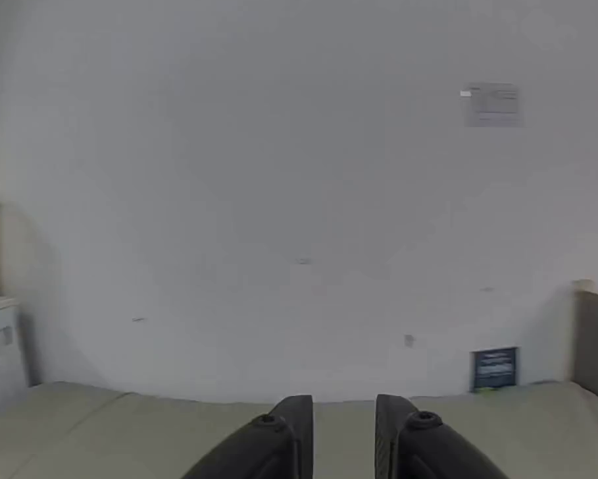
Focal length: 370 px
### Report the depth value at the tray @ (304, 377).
tray not visible

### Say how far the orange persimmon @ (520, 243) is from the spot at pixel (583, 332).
not in the image

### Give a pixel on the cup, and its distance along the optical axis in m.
not found

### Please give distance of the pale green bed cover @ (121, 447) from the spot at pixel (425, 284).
approximately 1.043 metres

